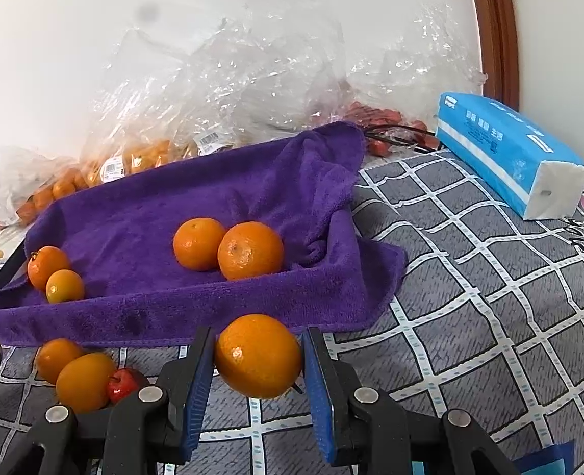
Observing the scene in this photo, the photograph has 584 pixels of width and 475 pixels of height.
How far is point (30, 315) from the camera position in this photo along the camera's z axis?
0.521ft

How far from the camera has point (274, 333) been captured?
0.341 feet

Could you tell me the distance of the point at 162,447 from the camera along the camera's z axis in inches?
2.24

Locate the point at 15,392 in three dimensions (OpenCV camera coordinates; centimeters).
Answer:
(-19.5, 10.9, 13.7)

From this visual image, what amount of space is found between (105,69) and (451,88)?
484mm

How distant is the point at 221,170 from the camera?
32.3cm

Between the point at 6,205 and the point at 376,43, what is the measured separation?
25.09 inches

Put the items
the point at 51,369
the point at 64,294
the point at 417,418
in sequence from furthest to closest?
the point at 64,294
the point at 51,369
the point at 417,418

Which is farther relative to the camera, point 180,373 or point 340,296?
point 340,296

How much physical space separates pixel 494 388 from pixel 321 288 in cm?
10.1

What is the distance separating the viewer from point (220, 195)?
0.301 metres

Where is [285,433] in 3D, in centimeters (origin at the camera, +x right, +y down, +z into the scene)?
(-0.1, 8.7, 12.0)

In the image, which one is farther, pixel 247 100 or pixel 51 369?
pixel 247 100

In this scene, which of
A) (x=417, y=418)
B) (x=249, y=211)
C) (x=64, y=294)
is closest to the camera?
(x=417, y=418)

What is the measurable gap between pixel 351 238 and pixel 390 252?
0.042 metres

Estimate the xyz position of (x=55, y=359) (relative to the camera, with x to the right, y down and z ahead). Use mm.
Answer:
(-142, 73, 140)

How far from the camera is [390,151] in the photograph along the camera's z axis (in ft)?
1.092

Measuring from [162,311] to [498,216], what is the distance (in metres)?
0.239

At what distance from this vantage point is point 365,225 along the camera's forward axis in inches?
9.12

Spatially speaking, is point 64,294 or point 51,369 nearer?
point 51,369

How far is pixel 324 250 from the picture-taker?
20.9 cm

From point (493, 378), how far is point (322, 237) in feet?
0.455

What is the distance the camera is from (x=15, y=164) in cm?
31.7
